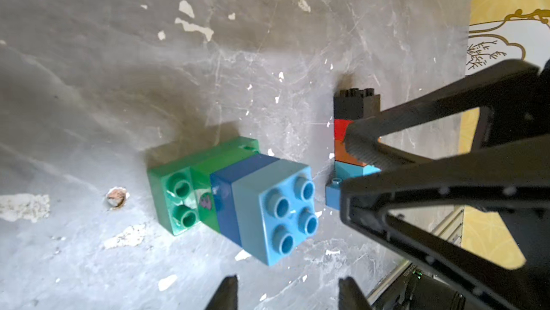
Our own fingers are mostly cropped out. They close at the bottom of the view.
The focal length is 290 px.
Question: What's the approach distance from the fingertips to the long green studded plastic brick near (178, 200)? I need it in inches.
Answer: 2 inches

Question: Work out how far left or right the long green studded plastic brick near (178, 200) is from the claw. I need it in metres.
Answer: 0.05 metres to the left

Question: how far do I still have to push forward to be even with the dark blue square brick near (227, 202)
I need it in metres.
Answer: 0.04 metres

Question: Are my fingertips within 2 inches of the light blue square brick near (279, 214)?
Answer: Yes

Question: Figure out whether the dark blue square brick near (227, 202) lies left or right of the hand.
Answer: Left

